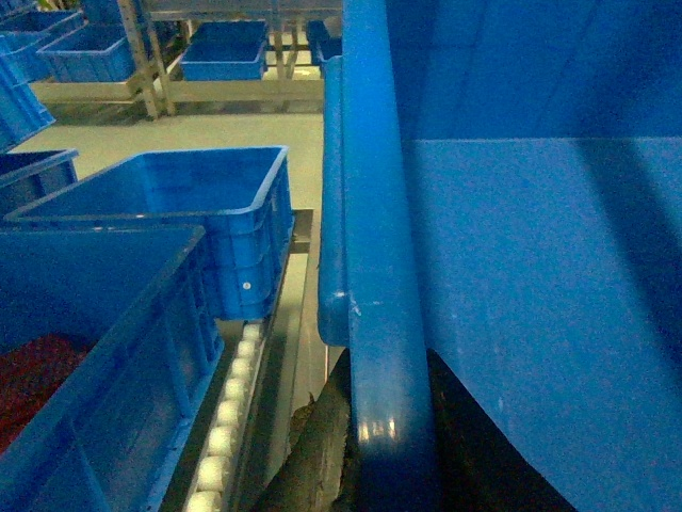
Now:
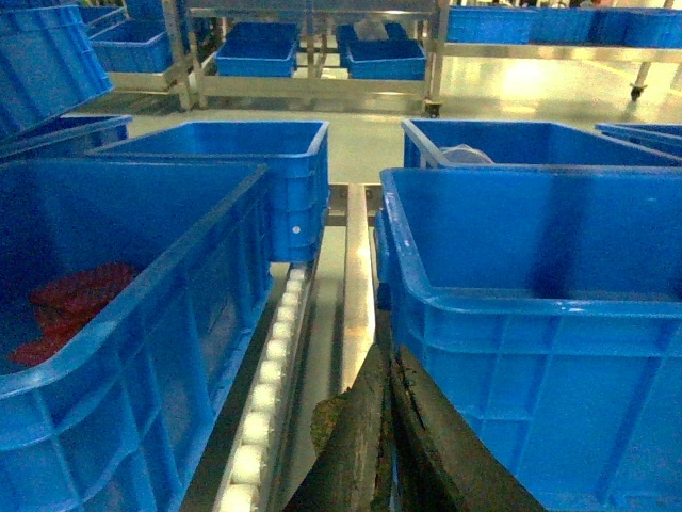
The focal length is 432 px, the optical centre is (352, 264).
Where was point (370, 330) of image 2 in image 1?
hidden
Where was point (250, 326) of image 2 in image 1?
[190, 415]
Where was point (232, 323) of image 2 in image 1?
[165, 422]
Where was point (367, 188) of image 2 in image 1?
hidden
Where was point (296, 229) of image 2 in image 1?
[247, 286]
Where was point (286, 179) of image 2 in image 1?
[230, 236]
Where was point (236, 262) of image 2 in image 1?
[164, 356]
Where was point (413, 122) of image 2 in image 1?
hidden
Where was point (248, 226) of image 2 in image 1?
[181, 307]
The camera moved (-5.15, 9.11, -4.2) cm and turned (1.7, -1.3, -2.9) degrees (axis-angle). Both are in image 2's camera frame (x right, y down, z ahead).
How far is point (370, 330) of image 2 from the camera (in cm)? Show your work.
Match in image 1: hidden, so can't triangulate
Depth ~ 46.0 cm
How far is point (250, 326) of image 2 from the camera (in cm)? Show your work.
Match in image 1: (190, 415)
Lens distortion: small
Corrected for the turn = (190, 415) rotated by (-1.7, 1.3, 2.9) degrees = (192, 420)
Shift in y = 420 - 326 = 94 px
Pixels from centre = 420 - 264 = 156 px
Depth = (focal length * move down - pixels from centre * move ahead) / shift = (432 * 9.11 - 156 * (-4.2)) / 94 = (3935.52 - (-655.2)) / 94 = 4590.72 / 94 = 48.8 cm
